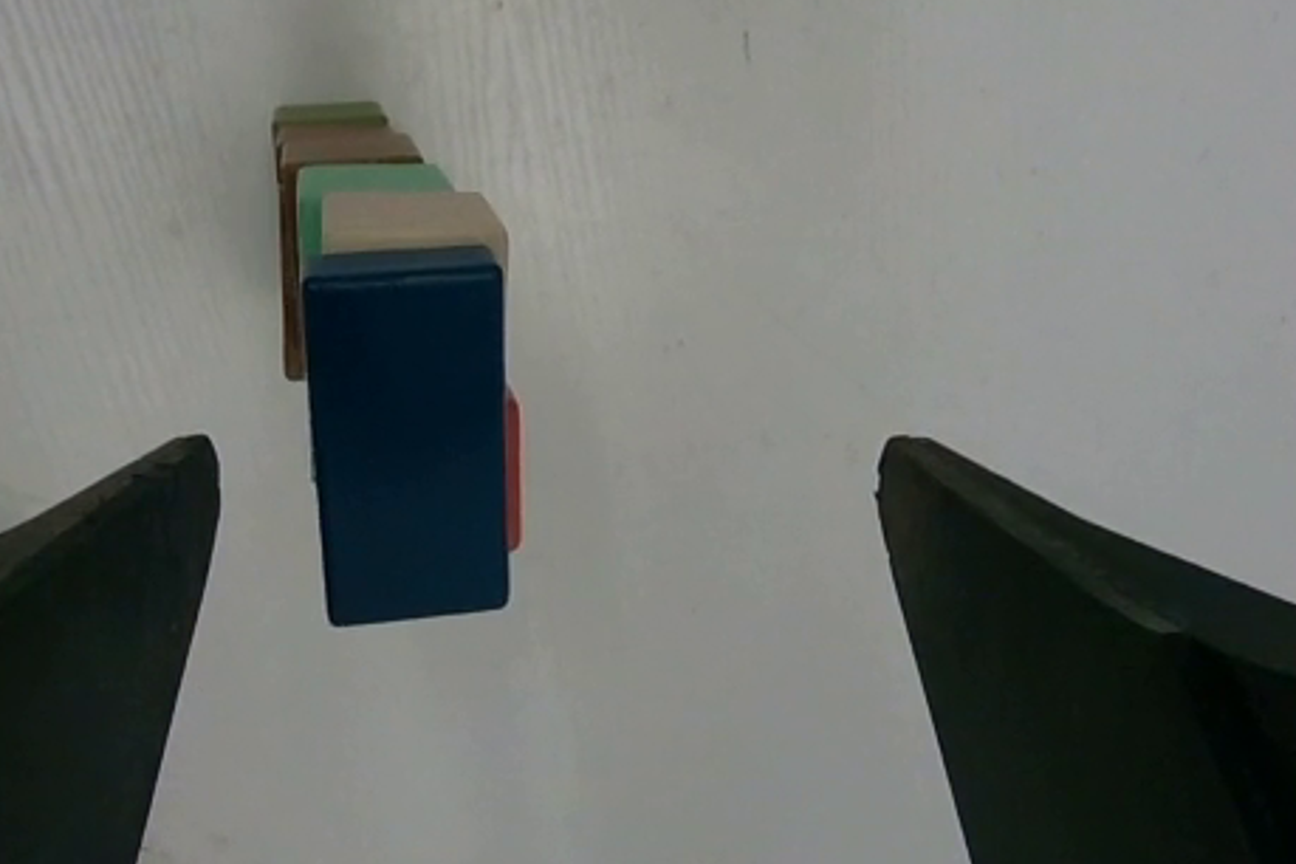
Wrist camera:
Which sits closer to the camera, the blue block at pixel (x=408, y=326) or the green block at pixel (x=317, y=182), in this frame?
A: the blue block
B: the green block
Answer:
A
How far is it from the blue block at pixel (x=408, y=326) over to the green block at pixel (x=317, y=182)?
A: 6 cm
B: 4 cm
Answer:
A
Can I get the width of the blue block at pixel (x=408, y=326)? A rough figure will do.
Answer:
3 cm
